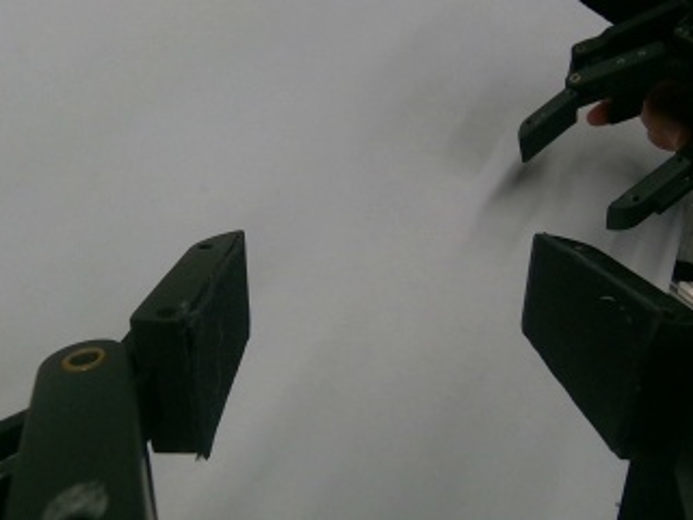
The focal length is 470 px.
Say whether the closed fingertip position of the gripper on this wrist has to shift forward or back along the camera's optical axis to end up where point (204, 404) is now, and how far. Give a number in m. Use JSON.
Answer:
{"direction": "back", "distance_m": 0.036}

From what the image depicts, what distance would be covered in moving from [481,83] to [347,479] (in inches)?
10.91

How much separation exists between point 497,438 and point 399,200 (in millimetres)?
132

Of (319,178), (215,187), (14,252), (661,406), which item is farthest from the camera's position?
(319,178)

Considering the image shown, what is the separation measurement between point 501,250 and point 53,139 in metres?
0.24

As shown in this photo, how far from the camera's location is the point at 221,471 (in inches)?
7.03

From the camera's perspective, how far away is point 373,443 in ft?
0.66

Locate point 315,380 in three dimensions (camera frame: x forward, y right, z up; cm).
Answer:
(20.5, -1.4, -5.2)

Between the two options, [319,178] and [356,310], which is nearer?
[356,310]

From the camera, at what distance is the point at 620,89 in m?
0.26

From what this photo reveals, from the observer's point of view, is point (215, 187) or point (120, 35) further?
point (120, 35)

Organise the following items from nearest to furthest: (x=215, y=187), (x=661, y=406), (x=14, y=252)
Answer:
(x=661, y=406)
(x=14, y=252)
(x=215, y=187)

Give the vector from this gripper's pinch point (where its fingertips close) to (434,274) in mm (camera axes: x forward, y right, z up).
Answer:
(138, 38, -5)

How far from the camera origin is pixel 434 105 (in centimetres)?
31.1

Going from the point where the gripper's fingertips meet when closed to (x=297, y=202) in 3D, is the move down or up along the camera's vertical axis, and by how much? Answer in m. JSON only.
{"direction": "up", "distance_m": 0.032}

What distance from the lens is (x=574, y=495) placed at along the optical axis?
0.22 meters

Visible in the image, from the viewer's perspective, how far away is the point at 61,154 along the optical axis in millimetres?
216

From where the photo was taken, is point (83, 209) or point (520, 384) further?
point (520, 384)

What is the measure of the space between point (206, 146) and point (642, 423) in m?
0.22

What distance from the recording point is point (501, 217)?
0.929 feet

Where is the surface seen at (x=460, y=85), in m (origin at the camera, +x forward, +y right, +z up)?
(0.328, 0.079, 0.122)

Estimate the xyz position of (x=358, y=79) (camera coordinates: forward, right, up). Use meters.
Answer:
(0.301, 0.008, 0.116)

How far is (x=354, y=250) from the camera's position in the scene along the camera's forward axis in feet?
0.79

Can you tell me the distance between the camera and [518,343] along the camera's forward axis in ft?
0.81

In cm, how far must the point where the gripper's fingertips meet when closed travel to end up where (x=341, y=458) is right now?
11.5

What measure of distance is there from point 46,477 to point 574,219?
0.31 meters
